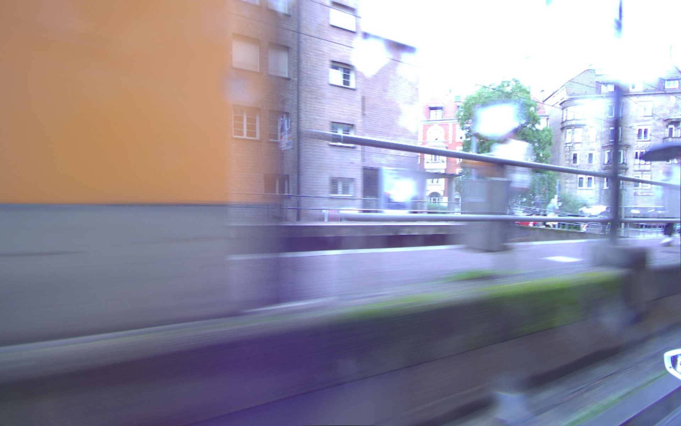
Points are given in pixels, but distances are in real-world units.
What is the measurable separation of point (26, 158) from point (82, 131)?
0.18m

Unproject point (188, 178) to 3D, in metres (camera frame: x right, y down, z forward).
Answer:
(-0.59, -0.14, 1.33)

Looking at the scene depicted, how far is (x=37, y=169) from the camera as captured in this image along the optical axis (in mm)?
1123

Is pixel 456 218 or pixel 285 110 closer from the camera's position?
pixel 285 110

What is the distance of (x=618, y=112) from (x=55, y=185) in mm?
4596

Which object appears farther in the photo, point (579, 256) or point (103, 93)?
point (579, 256)

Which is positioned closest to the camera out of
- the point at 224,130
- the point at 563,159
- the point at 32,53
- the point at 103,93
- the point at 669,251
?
the point at 32,53

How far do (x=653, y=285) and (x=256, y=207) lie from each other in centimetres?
422

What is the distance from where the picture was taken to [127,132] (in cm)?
138

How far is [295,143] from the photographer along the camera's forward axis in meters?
1.74

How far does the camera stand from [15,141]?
1.09m

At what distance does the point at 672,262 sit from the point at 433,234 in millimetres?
10104

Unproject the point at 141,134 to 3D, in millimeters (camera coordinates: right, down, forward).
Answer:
(-812, -312, 1408)

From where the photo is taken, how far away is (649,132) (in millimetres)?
51200

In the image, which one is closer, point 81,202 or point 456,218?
point 81,202

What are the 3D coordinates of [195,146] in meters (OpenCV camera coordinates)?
(-0.57, -0.26, 1.34)

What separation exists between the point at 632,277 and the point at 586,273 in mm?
740

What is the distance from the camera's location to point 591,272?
3.16 m

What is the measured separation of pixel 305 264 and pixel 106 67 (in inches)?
91.9

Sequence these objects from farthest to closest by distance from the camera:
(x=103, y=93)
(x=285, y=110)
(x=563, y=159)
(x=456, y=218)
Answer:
(x=563, y=159) > (x=456, y=218) > (x=285, y=110) > (x=103, y=93)

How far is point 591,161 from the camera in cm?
5279

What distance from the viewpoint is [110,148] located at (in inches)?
47.6

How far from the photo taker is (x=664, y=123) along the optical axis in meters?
50.9
